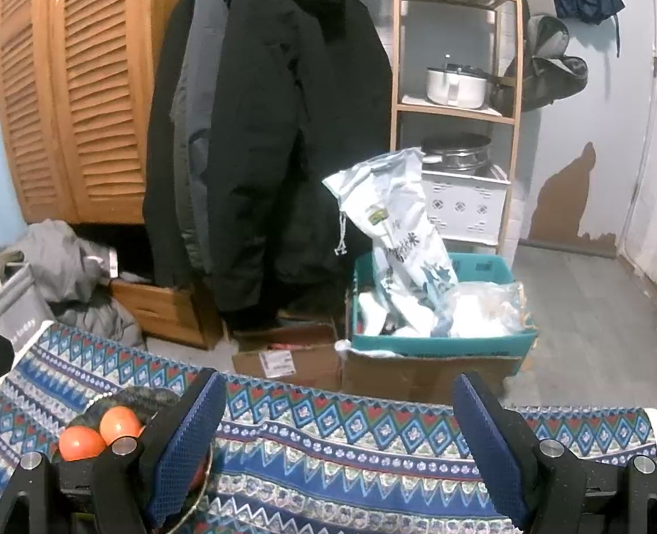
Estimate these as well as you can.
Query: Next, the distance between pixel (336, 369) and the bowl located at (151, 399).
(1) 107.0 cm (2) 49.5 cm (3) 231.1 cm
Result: (2)
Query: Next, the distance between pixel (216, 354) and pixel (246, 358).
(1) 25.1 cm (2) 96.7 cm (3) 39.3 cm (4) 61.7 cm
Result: (1)
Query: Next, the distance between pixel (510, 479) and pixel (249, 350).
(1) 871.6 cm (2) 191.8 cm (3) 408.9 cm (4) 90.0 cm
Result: (4)
